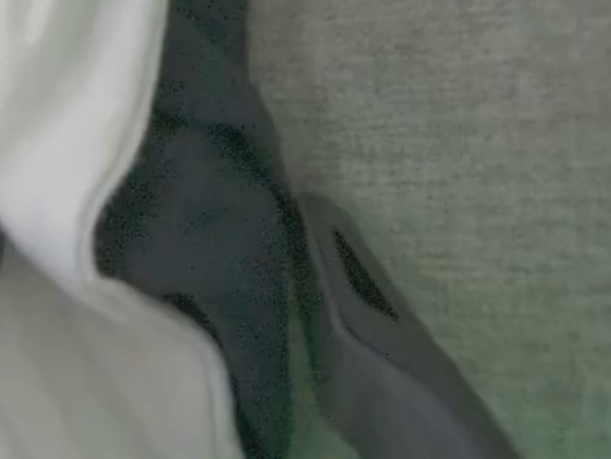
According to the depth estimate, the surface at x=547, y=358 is 0.10 m from the camera.
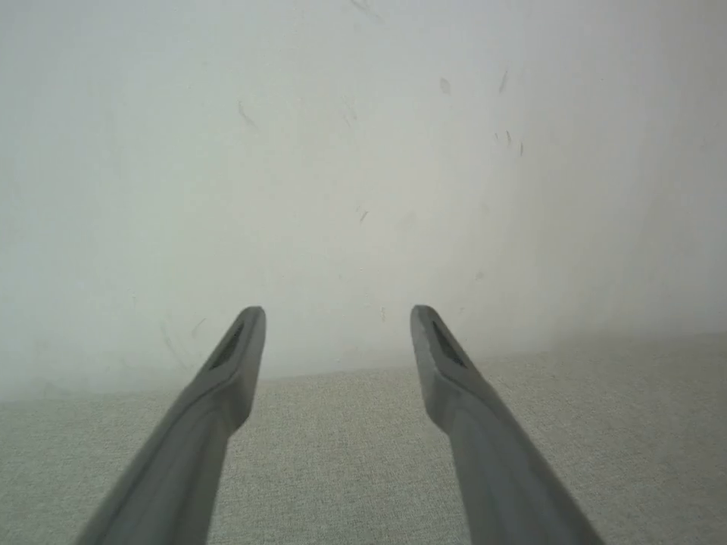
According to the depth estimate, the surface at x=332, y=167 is 0.39 m from the camera.
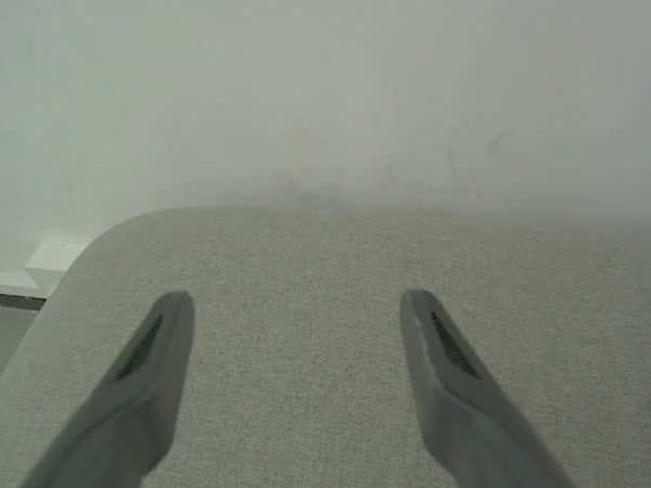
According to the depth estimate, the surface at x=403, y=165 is 0.52 m from the camera.
